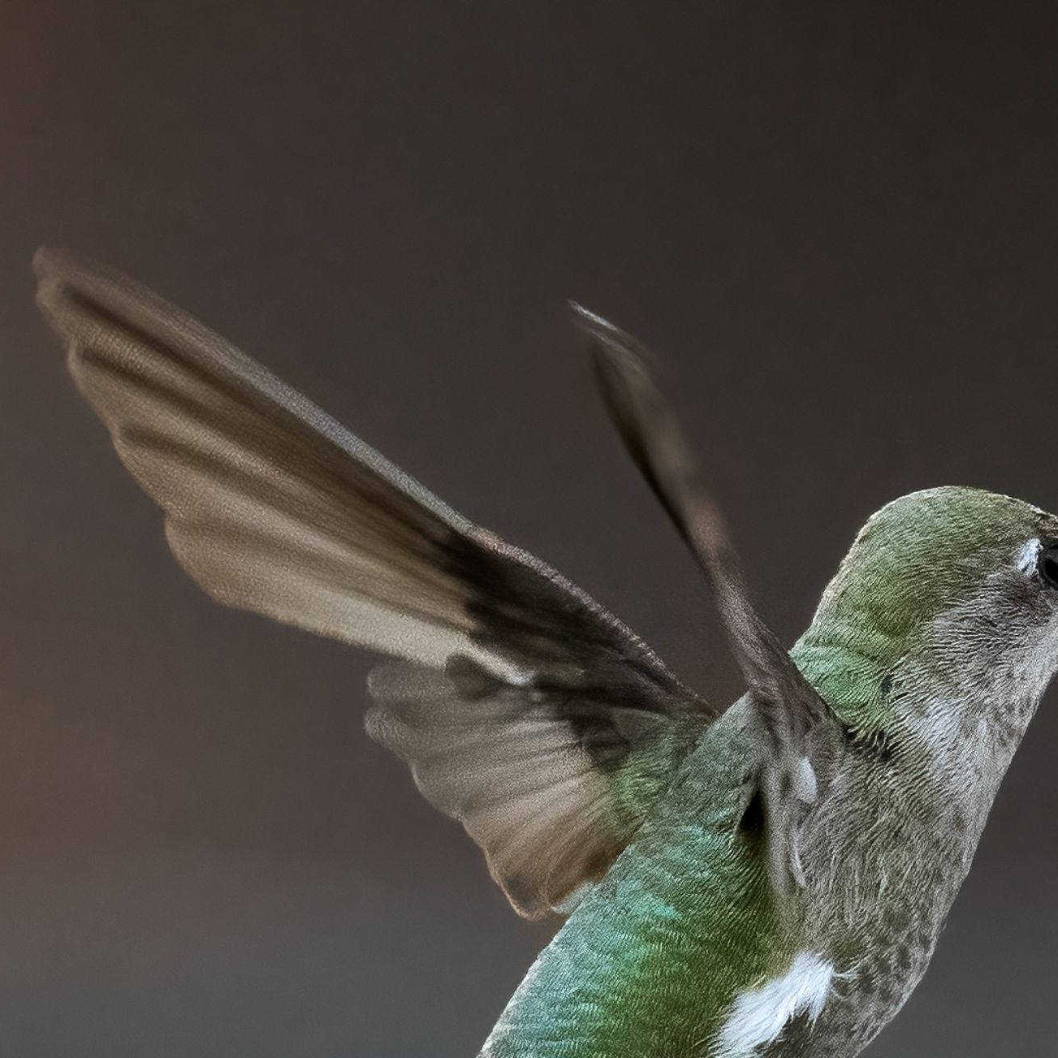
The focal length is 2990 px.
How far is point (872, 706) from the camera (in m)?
0.170
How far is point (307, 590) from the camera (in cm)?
16.7
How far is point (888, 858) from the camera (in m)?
0.164
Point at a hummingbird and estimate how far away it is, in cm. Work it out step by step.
Pixel: (628, 765)
Edges: (34, 268), (911, 989)
Size in the image = √((911 - 34)² + (989 - 268)²) = 1135 px
Actual size ≈ 6.4 cm
Depth = focal length × actual size / size in the image = 2990 × 6.4 / 1135 = 16.9 cm
